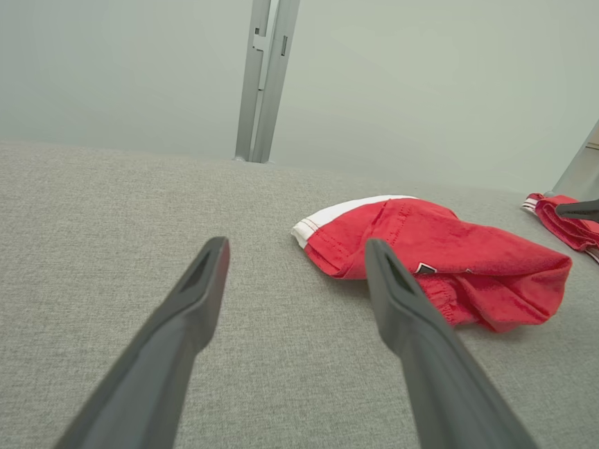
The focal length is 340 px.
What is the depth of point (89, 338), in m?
0.196
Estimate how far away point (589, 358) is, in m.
0.271
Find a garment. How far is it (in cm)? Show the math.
Location: (491, 277)
Edge pixels: (314, 213), (556, 309)
Apparent size = √((556 - 314)² + (309 - 213)²) = 260 px
Actual size ≈ 20.0 cm
Distance from the camera = focal length × actual size / apparent size = 340 × 20.0 / 260 = 26.2 cm
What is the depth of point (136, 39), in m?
0.611
